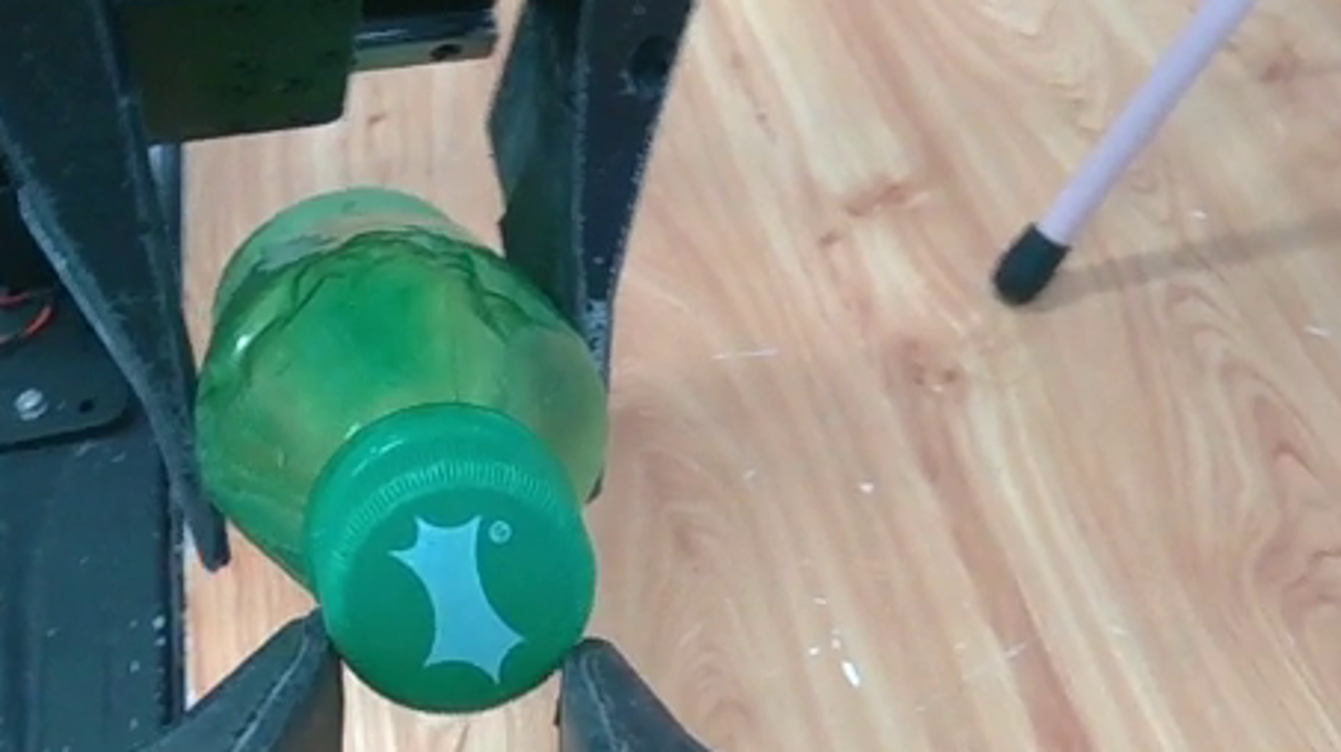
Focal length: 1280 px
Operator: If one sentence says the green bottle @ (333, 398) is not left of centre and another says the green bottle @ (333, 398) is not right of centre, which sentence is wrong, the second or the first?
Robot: The first.
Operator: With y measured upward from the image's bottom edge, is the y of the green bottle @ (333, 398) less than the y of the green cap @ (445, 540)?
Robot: No.
